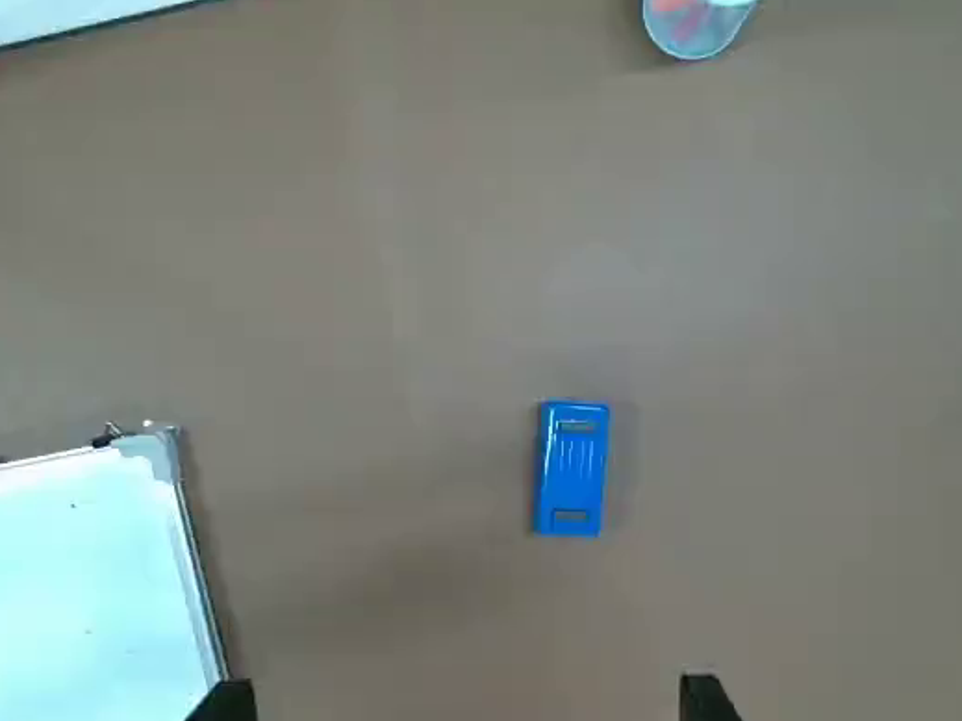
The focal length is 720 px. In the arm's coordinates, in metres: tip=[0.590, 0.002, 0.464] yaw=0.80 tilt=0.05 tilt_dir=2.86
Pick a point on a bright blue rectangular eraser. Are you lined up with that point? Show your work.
Bright blue rectangular eraser: at (575, 427)
Going straight down, the gripper lands at: (518, 455)
Gap right in the image ≈ 0.046 m
Gap up in the image ≈ 0.026 m
Image right, in the arm's axes = (cos(yaw), sin(yaw)) = (cos(0.80), sin(0.80)) = (0.697, 0.717)
Image up, in the arm's axes = (-sin(yaw), cos(yaw)) = (-0.717, 0.697)
Move = gap right × image right + gap up × image up = 0.046 × (0.697, 0.717) + 0.026 × (-0.717, 0.697) = (0.013, 0.051) m
New position = tip + move = (0.590, 0.002) + (0.013, 0.051) = (0.603, 0.053) m
Length of the move = √(0.013² + 0.051²) = 0.053 m
Lined up (within 0.02 m)? 0.053 ≥ 0.02, so no
